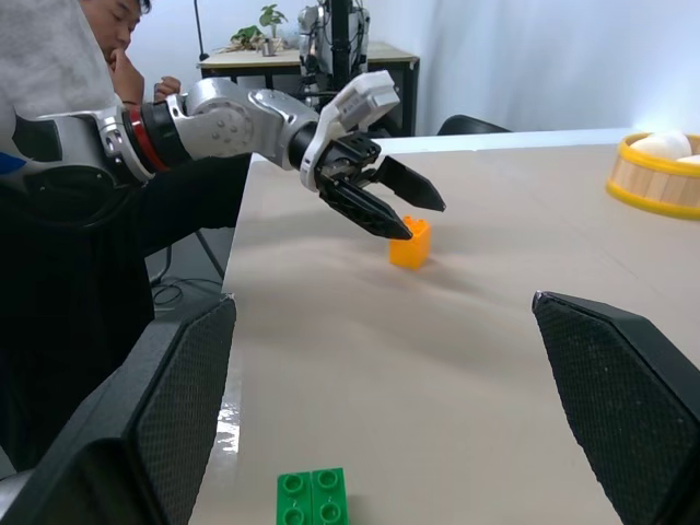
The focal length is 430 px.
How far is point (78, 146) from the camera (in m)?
0.354
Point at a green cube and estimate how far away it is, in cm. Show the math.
Pixel: (292, 486)
Edge pixels: (277, 498), (311, 498)
Apparent size = 311 - 277 = 34 px
True size ≈ 1.5 cm
Depth = focal length × true size / apparent size = 430 × 1.5 / 34 = 19.0 cm
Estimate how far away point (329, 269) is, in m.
0.412
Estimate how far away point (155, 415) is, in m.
0.061
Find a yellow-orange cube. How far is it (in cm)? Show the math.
Pixel: (407, 254)
Edge pixels: (404, 267), (415, 220)
Apparent size = √((415 - 404)² + (267 - 220)²) = 48 px
True size ≈ 4.5 cm
Depth = focal length × true size / apparent size = 430 × 4.5 / 48 = 40.3 cm
